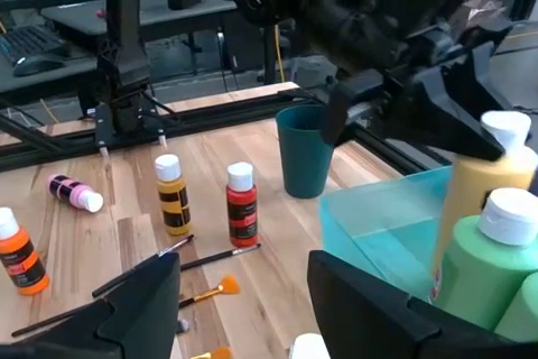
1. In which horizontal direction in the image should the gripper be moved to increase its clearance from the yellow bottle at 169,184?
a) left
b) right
b) right
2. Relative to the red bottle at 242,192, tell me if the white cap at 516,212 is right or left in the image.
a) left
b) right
b) right
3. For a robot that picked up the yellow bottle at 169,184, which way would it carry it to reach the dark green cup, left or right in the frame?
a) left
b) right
b) right
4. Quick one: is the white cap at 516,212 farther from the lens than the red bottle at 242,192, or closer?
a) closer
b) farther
a) closer
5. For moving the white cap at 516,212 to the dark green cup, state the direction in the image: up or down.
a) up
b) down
a) up
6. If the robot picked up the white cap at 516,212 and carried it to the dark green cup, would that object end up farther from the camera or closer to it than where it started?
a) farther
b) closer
a) farther
